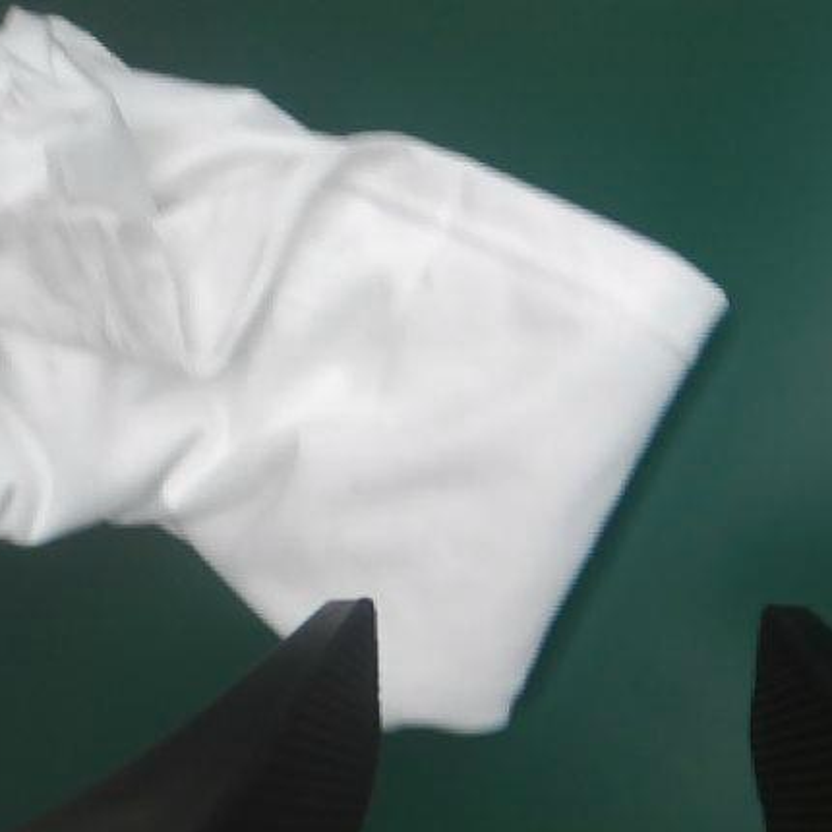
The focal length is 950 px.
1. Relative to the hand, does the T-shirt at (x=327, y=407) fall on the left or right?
Left, judging by the image.
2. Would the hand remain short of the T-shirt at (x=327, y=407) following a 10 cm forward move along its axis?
yes
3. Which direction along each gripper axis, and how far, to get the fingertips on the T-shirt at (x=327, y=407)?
You'd move 7.2 cm left, 2.8 cm down and 17.4 cm forward.
